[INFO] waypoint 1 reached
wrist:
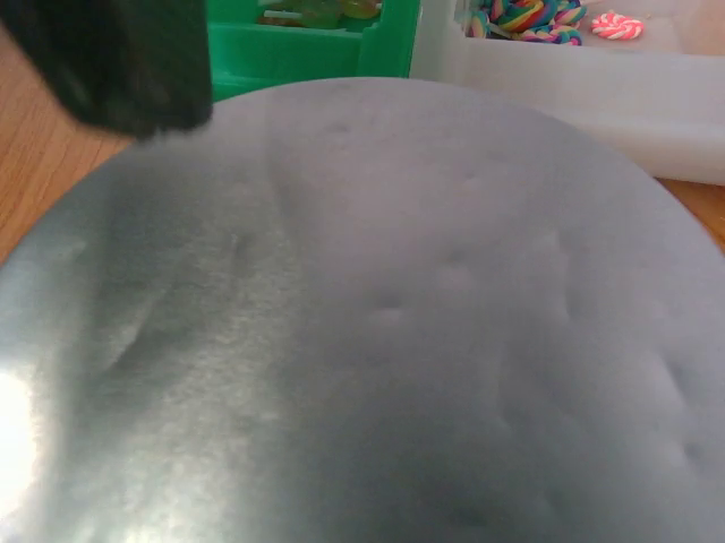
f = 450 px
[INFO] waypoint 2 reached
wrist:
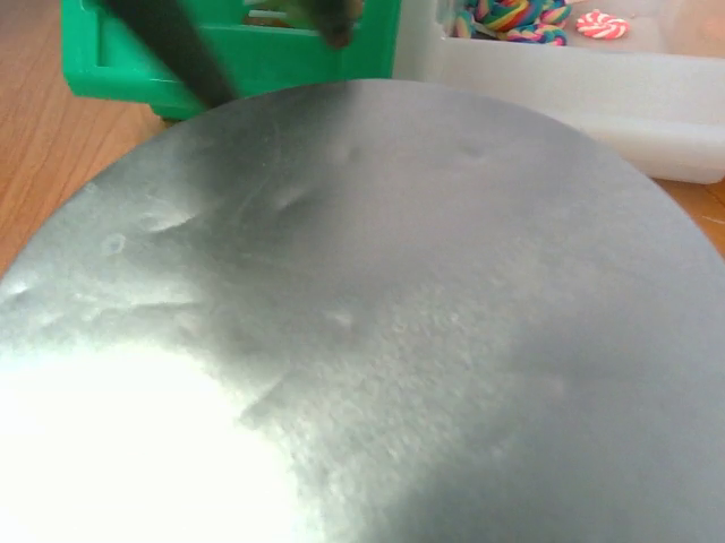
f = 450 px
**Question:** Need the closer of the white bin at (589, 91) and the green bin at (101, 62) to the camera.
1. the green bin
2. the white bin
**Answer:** 2

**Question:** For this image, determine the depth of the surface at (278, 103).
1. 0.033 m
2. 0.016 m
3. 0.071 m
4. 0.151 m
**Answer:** 3

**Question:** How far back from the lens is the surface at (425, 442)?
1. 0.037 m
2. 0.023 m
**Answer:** 1

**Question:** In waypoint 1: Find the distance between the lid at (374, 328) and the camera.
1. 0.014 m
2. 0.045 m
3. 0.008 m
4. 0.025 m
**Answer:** 2

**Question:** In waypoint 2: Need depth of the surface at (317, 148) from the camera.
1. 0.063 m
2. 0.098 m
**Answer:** 1

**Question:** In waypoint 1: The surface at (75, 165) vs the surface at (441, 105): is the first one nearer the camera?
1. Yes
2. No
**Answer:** 2

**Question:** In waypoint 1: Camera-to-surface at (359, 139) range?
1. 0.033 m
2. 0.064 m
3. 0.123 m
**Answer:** 2

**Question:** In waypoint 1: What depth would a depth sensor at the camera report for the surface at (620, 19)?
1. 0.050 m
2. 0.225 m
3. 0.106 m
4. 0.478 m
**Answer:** 2

